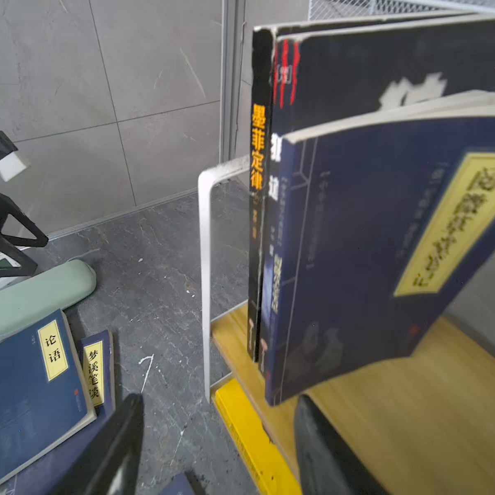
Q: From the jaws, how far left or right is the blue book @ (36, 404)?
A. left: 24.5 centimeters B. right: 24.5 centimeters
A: A.
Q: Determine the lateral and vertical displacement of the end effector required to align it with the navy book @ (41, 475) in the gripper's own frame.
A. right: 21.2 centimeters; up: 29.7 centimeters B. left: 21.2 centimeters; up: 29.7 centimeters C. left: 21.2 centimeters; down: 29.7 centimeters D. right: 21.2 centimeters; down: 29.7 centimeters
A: C.
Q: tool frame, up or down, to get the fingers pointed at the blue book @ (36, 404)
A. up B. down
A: B.
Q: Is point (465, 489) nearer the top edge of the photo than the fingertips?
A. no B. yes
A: A.
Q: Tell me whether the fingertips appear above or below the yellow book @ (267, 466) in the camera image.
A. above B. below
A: A.
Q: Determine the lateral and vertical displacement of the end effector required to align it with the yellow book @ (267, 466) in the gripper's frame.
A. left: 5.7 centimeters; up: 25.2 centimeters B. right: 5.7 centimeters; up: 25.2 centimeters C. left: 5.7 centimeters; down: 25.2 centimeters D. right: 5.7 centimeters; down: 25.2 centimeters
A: D.
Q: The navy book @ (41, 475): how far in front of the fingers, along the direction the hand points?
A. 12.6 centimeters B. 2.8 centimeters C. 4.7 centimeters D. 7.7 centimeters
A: A.
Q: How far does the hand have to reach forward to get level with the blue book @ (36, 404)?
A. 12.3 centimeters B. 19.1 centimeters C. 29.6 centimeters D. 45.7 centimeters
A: B.
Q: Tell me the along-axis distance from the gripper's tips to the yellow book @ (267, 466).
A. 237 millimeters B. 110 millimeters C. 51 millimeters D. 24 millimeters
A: B.
